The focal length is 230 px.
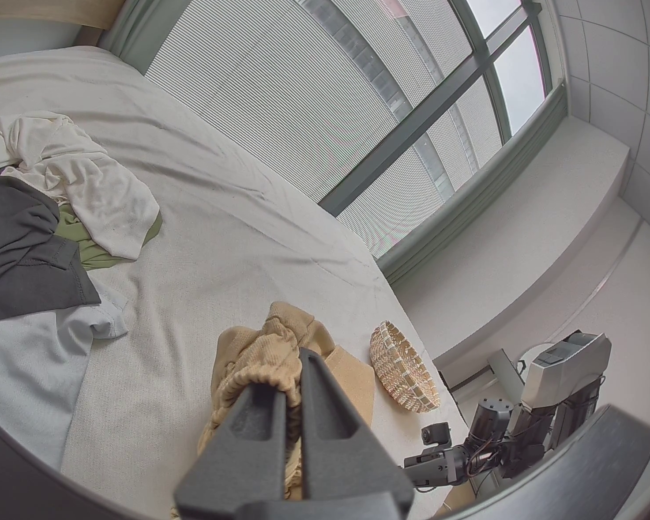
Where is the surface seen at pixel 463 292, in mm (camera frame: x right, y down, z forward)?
(1147, 286, 1780)

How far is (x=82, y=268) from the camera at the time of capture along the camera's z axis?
6.65 inches

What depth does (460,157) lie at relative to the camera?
1.504 m

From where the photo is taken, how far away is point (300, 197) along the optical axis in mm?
1163

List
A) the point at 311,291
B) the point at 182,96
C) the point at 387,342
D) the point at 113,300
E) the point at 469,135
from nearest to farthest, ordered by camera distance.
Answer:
the point at 113,300, the point at 387,342, the point at 311,291, the point at 182,96, the point at 469,135

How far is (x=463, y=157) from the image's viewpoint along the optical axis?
1.516 meters

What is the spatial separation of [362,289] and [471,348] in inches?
71.26

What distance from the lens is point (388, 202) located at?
5.254 feet

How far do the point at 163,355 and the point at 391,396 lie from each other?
20.90 inches

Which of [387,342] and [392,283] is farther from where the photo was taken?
[392,283]

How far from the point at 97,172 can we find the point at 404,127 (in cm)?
156.3

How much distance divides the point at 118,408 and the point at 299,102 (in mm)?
1316

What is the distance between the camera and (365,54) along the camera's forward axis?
940 millimetres

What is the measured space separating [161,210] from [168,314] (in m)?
0.203

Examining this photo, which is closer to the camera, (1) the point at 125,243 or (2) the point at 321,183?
(1) the point at 125,243

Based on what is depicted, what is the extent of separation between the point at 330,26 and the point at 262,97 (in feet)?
1.690

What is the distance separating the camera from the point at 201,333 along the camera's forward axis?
27.8 cm

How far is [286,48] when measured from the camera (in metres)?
0.809

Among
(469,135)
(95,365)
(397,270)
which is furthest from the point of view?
(397,270)

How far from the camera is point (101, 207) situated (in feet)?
0.688

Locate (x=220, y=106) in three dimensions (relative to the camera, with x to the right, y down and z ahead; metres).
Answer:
(-0.500, -0.755, 0.890)

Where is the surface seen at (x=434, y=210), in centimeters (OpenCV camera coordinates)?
(91.2, -38.8, 178.9)
